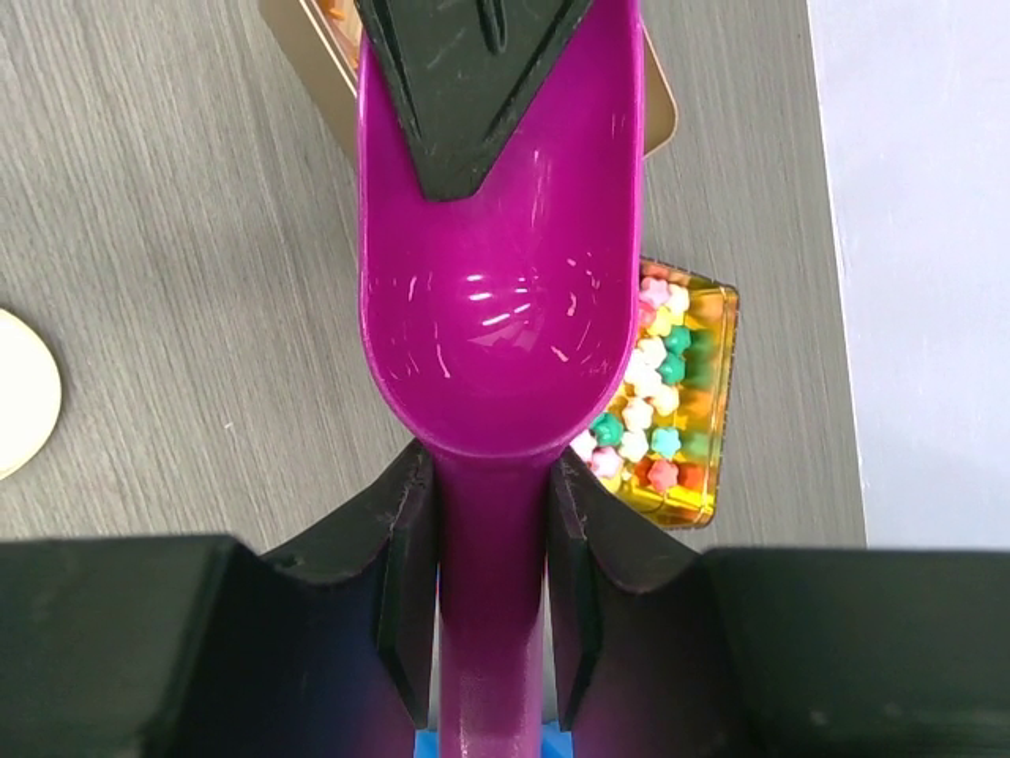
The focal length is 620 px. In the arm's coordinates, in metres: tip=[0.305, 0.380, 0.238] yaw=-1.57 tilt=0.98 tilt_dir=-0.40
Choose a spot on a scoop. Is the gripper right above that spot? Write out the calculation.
Scoop: at (499, 308)
Where the gripper would land: (302, 410)
Offset right in the image: about -0.009 m (measured in the arm's xy plane; from this camera angle, the point appears right of the landing spot)
Offset up in the image: about 0.033 m
Image right, in the arm's axes = (cos(yaw), sin(yaw)) = (cos(-1.57), sin(-1.57)) = (0.001, -1.000)
Image up, in the arm's axes = (-sin(yaw), cos(yaw)) = (1.000, 0.001)
Move = offset right * image right + offset up * image up = -0.009 * (0.001, -1.000) + 0.033 * (1.000, 0.001) = (0.033, 0.009) m
Goal = tip + move = (0.305, 0.380) + (0.033, 0.009) = (0.338, 0.389) m
Distance to move = sqrt(0.033^2 + 0.009^2) = 0.034 m
Lined up (within 0.02 m)? 0.034 >= 0.02, so no
